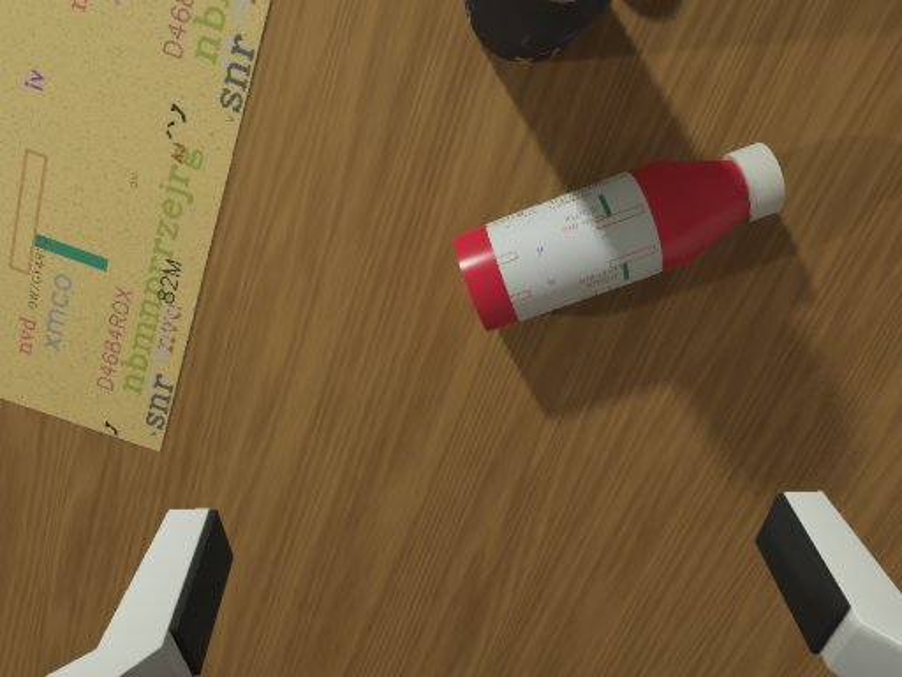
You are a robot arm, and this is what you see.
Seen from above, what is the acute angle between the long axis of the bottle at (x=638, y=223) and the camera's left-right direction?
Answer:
~21 degrees
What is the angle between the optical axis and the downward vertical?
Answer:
~18 degrees
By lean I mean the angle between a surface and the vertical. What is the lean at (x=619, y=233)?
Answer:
~80 degrees
